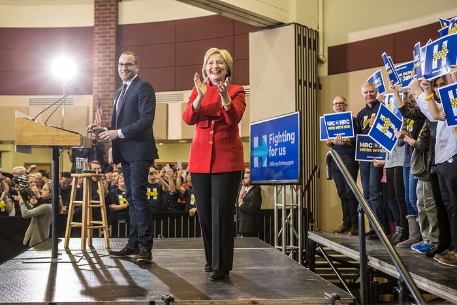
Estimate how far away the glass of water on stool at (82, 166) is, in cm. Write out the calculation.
Edge pixels: (81, 157), (81, 172)
Actual size across the view ≈ 13.7 cm
Apparent size = 172 − 157 = 15 px
Focal length ≈ 520 px
Depth = focal length × actual size ÷ apparent size = 520 × 13.7 ÷ 15 = 474.9 cm
